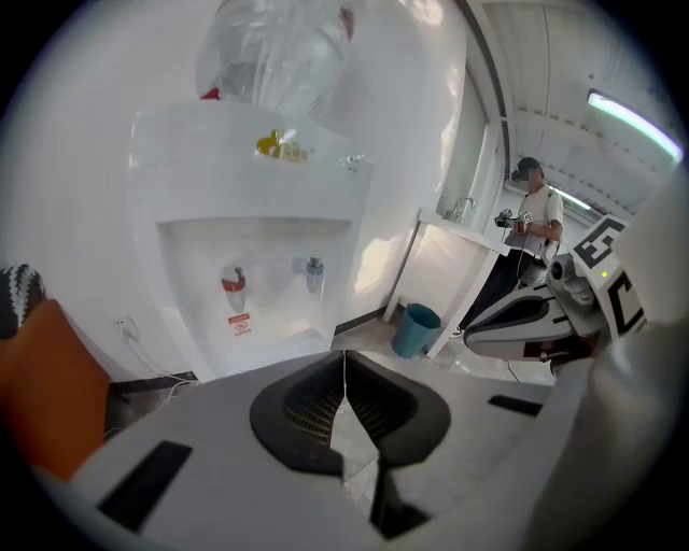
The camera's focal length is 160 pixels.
Is the spot at pixel [361, 180] or the spot at pixel [415, 203] the nearer one? Answer in a sentence. Checking the spot at pixel [361, 180] against the spot at pixel [415, 203], the one with less depth is the spot at pixel [361, 180].
For the log: distance between the spot at pixel [415, 203] and the spot at pixel [397, 280], in mm? Answer in a sentence. From the spot at pixel [415, 203] to the spot at pixel [397, 280] it is 536 mm.
Say the depth of the spot at pixel [242, 280]. Give it in mm. Answer in a sentence. By my estimate, the spot at pixel [242, 280] is 162 mm from the camera.
Let me know the depth of the spot at pixel [397, 280]. Give it in mm. Answer in a sentence. The spot at pixel [397, 280] lies at roughly 1132 mm from the camera.
distance from camera to the spot at pixel [449, 359], in mm? Answer in a sentence. The spot at pixel [449, 359] is at a depth of 938 mm.
depth from camera for the spot at pixel [421, 219]
Give it in mm. Answer in a sentence. From where the picture was taken, the spot at pixel [421, 219] is about 882 mm away.
Give me the depth of the spot at pixel [378, 344]. Give it in mm. Answer in a sentence. In this image, the depth of the spot at pixel [378, 344] is roughly 976 mm.
